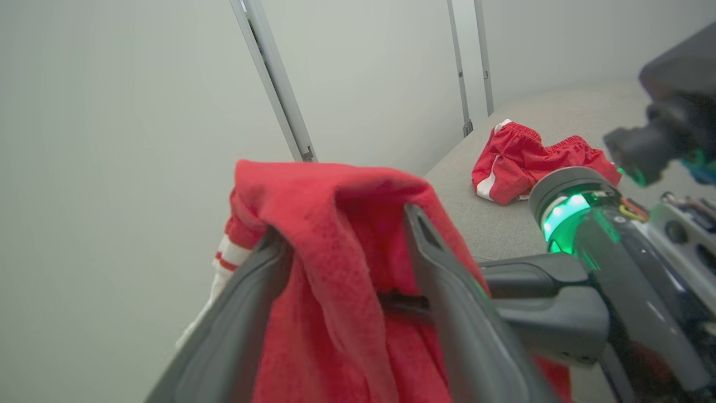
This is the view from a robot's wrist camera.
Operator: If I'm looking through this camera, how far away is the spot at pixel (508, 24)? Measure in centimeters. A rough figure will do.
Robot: Looks like 117cm.
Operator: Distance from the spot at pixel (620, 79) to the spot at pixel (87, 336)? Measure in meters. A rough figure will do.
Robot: Best guess: 1.59m.
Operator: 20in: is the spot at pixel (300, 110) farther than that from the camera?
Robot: yes
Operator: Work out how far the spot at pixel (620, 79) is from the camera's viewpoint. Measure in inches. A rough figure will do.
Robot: Approximately 36in.
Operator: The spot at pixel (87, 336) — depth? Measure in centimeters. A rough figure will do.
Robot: The depth is 43cm.
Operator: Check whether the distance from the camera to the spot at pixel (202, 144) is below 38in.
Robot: yes
